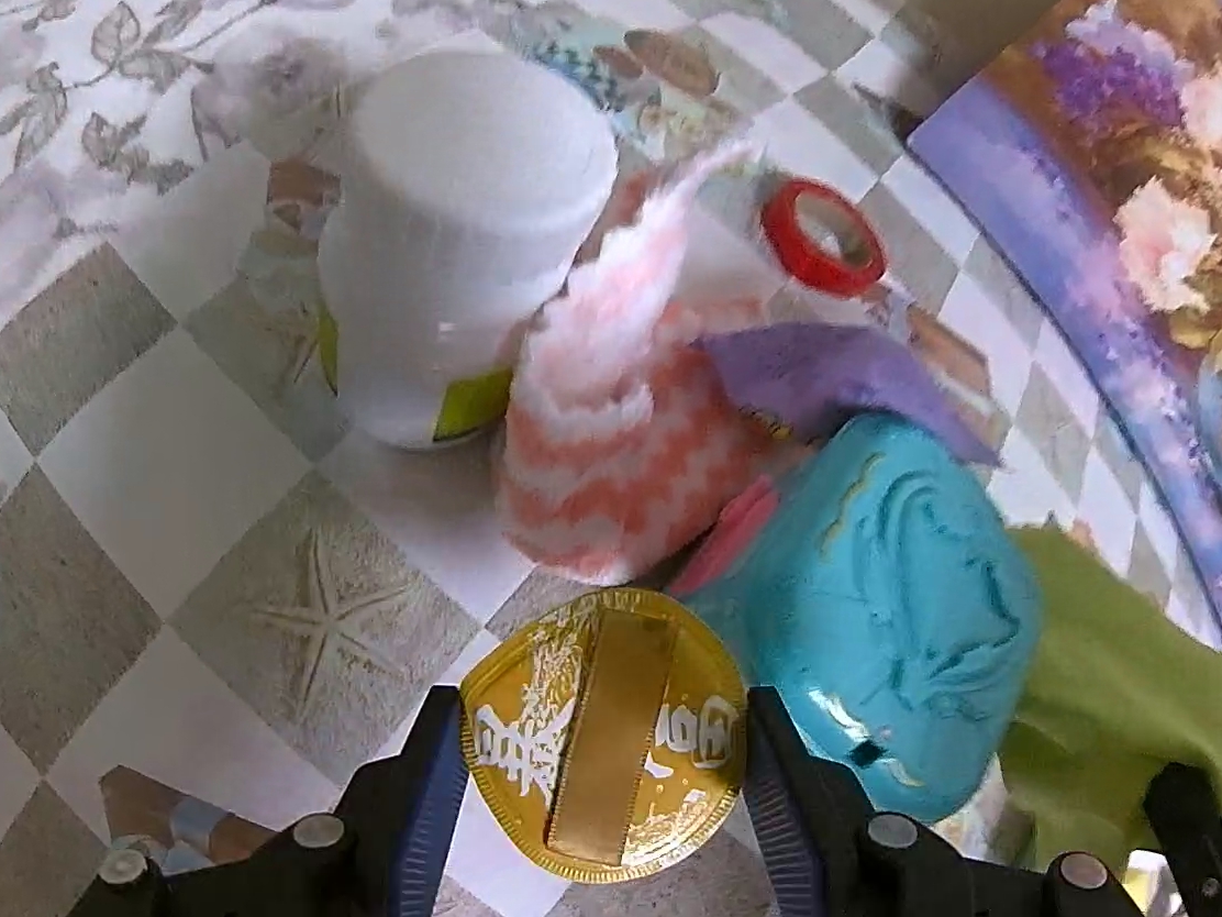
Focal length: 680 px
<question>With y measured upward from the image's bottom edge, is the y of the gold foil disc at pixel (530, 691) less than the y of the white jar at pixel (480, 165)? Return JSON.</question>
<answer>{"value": "yes"}</answer>
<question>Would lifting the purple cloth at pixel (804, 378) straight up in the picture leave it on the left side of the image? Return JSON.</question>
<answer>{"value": "no"}</answer>
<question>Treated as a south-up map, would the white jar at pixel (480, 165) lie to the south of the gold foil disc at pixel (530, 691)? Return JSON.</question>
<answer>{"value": "yes"}</answer>
